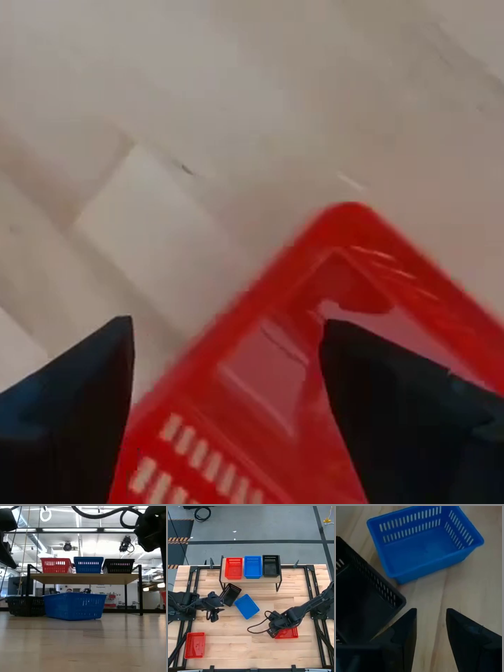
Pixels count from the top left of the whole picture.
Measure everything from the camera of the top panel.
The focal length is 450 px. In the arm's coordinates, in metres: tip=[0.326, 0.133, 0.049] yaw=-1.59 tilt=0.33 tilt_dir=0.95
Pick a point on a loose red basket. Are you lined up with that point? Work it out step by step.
Loose red basket: at (292, 367)
Spot straight below the gripper: (262, 281)
Offset right in the picture ≈ 0.012 m
Offset up in the picture ≈ -0.032 m
Picture right, in the arm's axes = (cos(yaw), sin(yaw)) = (cos(-1.59), sin(-1.59)) = (-0.019, -1.000)
Picture up, in the arm's axes = (-sin(yaw), cos(yaw)) = (1.000, -0.019)
Move = offset right · picture right + offset up · picture up = 0.012 · (-0.019, -1.000) + (-0.032) · (1.000, -0.019) = (-0.032, -0.011) m
New position = tip + move = (0.326, 0.133) + (-0.032, -0.011) = (0.294, 0.122) m
Distance to move = √((-0.032)² + (-0.011)²) = 0.034 m
Lined up (within 0.02 m)? 0.034 ≥ 0.02, so no
